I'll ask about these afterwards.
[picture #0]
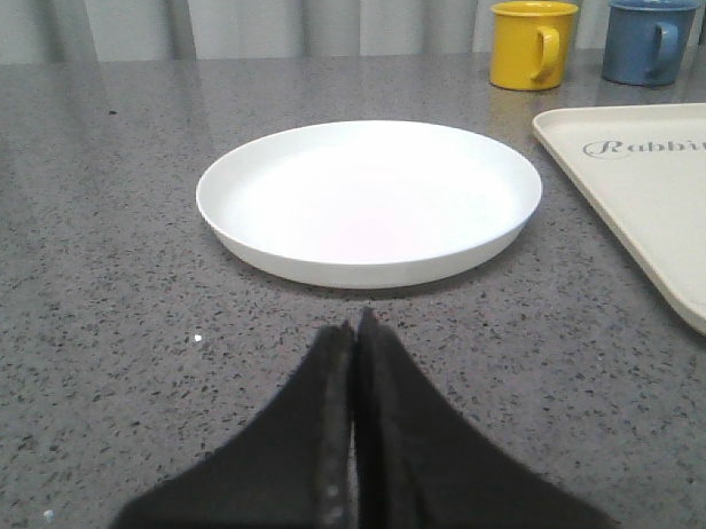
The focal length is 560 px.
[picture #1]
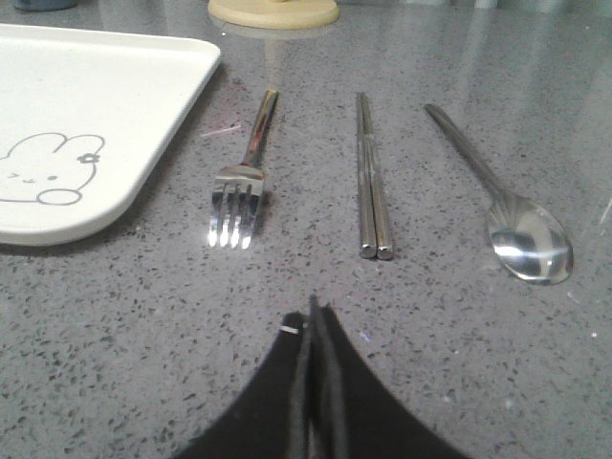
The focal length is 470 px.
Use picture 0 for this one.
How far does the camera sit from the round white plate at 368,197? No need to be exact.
Roughly 332 millimeters
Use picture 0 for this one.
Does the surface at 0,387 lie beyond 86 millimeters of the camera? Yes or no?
Yes
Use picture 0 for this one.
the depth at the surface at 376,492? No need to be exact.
Roughly 83 millimeters
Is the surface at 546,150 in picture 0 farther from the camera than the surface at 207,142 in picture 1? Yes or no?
Yes
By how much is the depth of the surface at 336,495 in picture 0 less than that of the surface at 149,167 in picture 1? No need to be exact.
172 millimeters
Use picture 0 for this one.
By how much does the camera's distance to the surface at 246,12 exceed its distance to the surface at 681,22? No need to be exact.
Roughly 168 millimeters
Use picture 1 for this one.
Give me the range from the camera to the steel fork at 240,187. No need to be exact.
Roughly 222 millimeters
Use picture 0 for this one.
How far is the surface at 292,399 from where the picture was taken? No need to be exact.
Roughly 88 millimeters
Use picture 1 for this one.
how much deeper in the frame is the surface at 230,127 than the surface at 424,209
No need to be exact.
Roughly 64 millimeters
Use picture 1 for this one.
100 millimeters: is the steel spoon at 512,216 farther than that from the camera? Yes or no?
Yes
